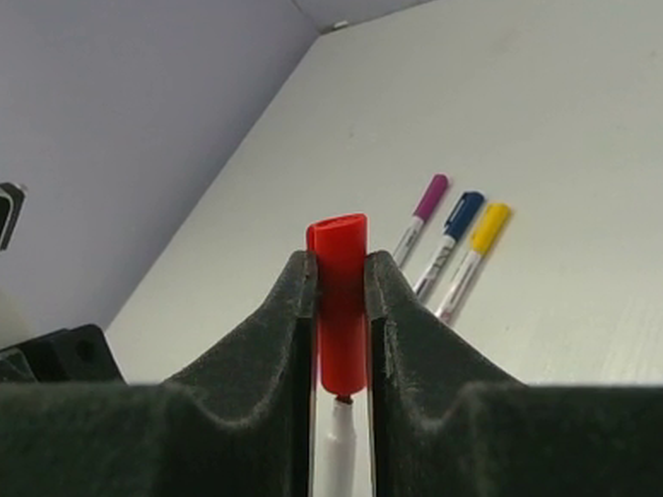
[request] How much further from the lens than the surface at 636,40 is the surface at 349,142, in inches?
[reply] Roughly 7.7 inches.
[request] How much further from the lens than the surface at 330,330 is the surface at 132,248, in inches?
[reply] Roughly 27.1 inches.
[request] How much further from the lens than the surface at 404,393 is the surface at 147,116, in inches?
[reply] Roughly 29.8 inches.
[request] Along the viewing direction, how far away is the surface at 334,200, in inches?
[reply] Roughly 24.6 inches.
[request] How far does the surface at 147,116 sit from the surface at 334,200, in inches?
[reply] Roughly 13.0 inches.
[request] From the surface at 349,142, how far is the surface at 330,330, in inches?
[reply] Roughly 21.7 inches.
